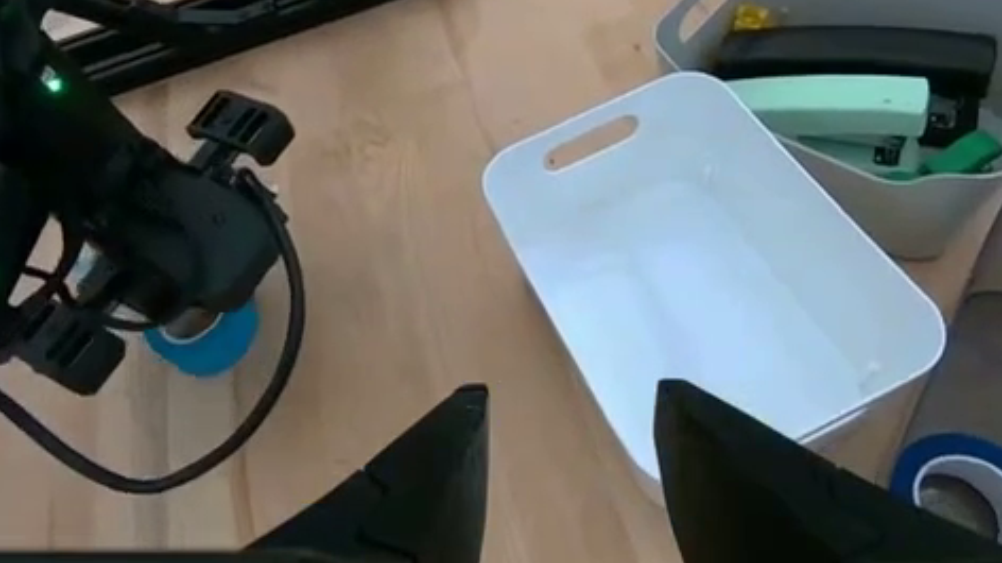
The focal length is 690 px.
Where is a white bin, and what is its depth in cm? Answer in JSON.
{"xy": [710, 279], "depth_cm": 38.7}
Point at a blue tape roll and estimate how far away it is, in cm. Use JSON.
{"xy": [211, 353], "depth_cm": 40.0}
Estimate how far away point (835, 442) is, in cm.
33.2
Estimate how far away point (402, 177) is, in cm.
47.2
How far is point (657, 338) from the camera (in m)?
0.37
